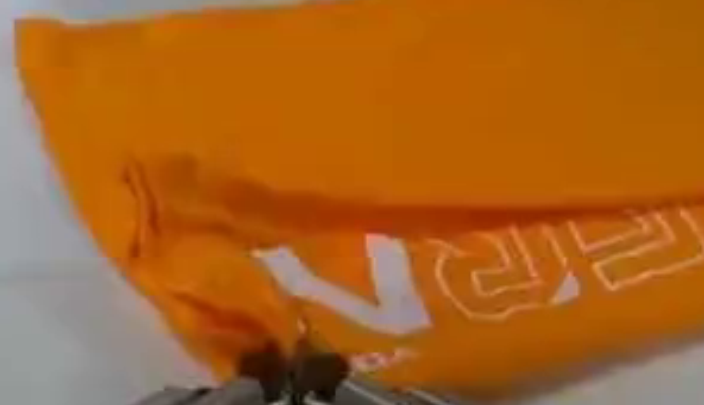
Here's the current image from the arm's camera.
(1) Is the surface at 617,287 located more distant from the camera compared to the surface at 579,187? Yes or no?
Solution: No.
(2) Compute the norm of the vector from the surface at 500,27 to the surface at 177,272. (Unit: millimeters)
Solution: 297 mm.
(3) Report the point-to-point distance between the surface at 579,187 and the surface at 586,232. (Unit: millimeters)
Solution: 29 mm.
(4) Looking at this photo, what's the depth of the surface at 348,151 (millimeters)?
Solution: 357 mm.
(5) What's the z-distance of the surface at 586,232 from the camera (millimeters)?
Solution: 328 mm.
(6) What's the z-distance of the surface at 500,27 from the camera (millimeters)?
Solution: 493 mm.
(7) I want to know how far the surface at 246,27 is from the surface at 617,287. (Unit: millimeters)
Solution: 258 mm.
